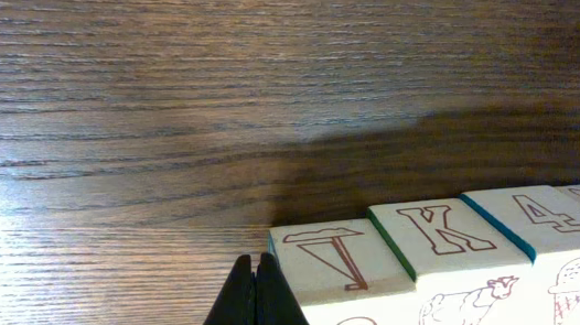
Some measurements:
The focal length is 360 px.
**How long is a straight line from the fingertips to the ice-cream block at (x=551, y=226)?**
3.1 inches

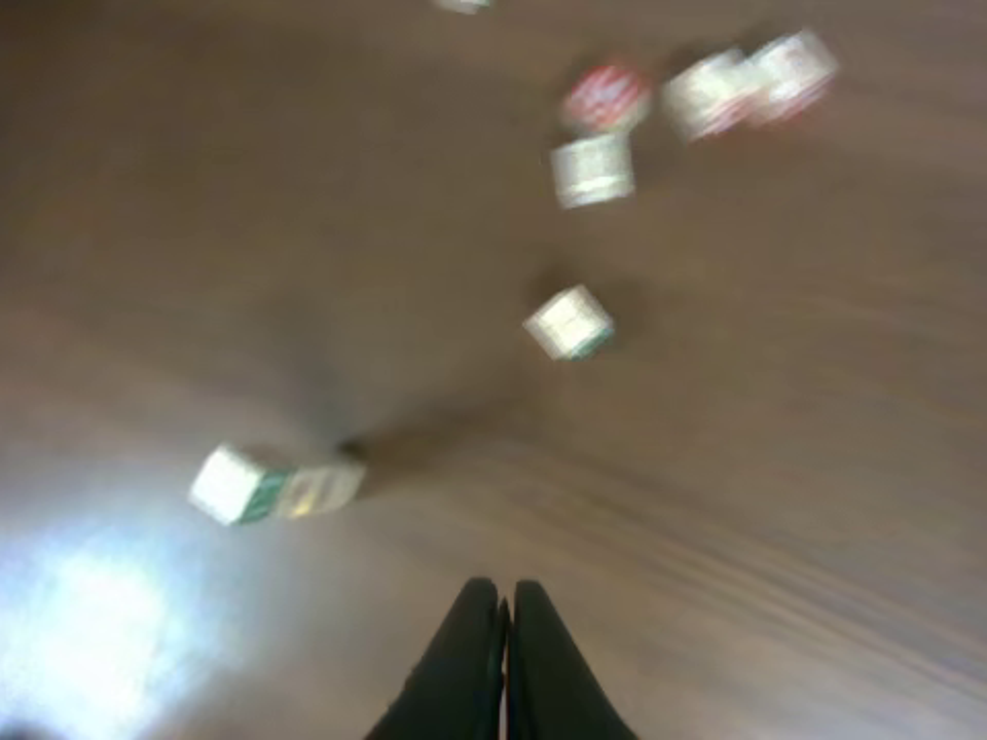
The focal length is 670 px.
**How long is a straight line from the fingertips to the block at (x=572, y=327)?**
12.1 inches

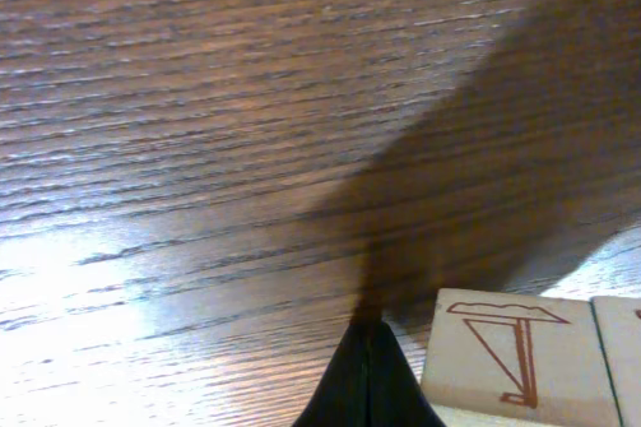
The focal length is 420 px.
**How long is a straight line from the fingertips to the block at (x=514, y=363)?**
1.3 inches

